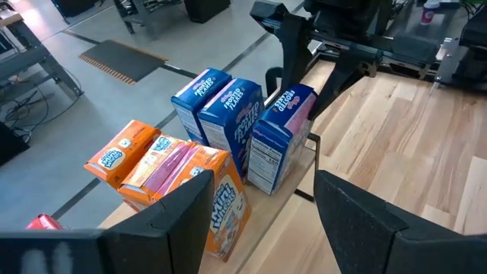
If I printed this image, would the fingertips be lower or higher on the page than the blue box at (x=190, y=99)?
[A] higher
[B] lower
[B]

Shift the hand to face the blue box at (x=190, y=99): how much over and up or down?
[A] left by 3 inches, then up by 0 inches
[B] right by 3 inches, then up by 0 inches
[A]

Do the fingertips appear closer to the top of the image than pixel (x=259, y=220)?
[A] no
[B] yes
[B]

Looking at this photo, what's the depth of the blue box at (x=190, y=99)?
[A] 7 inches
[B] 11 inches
[B]

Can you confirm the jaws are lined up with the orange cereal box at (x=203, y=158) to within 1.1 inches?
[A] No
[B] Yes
[A]

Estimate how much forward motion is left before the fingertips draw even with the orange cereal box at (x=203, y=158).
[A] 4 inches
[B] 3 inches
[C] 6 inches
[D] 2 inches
[A]

